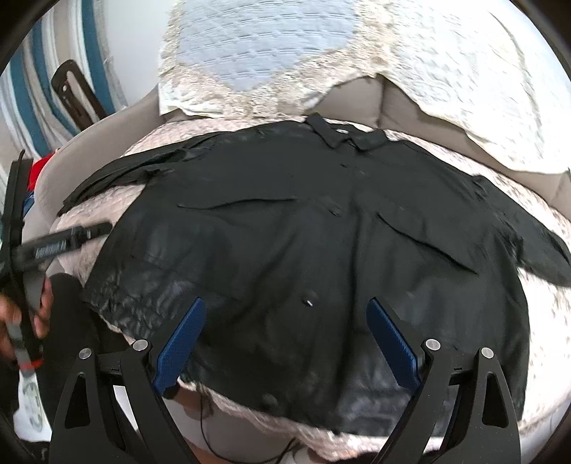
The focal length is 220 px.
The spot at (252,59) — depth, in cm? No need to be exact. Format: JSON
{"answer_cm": 45}

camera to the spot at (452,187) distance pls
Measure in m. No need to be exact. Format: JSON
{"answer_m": 0.34}

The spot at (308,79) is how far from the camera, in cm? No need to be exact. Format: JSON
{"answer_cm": 45}

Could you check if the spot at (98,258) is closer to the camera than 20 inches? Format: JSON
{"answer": true}

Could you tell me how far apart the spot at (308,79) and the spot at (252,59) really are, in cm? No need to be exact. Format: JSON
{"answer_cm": 17}

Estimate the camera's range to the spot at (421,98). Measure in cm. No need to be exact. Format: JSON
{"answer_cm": 39}

